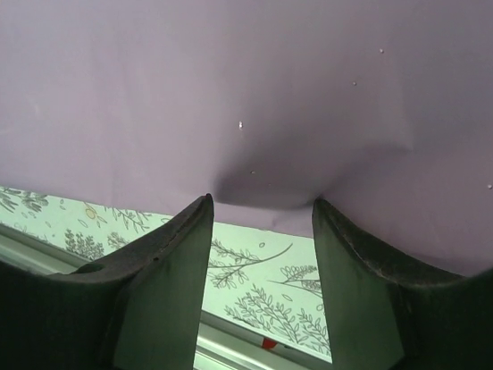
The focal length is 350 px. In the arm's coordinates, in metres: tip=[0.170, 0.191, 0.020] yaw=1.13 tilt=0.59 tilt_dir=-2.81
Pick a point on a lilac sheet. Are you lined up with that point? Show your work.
Lilac sheet: pixel (382, 73)
Where the gripper would land: (271, 195)
Error right in the image ≈ 0.040 m
Error up in the image ≈ 0.058 m
Image right, in the arm's axes = (cos(yaw), sin(yaw)) = (cos(1.13), sin(1.13)) = (0.427, 0.904)
Image up, in the arm's axes = (-sin(yaw), cos(yaw)) = (-0.904, 0.427)
Move = error right × image right + error up × image up = 0.040 × (0.427, 0.904) + 0.058 × (-0.904, 0.427) = (-0.035, 0.061) m
New position = tip + move = (0.170, 0.191) + (-0.035, 0.061) = (0.135, 0.252) m
Length of the move = √((-0.035)² + 0.061²) = 0.070 m
Lined up (within 0.02 m)? 0.070 ≥ 0.02, so no
